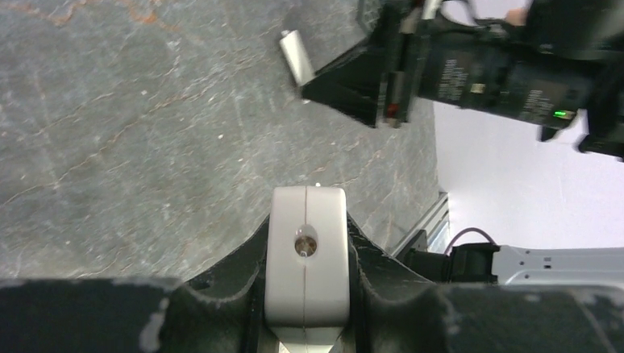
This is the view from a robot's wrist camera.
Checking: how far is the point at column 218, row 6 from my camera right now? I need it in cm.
25.1
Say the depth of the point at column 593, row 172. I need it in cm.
65.0
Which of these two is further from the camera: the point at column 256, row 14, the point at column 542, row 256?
point at column 542, row 256
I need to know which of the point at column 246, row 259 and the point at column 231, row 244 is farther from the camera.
point at column 231, row 244
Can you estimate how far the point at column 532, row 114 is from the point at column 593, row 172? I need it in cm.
57.1
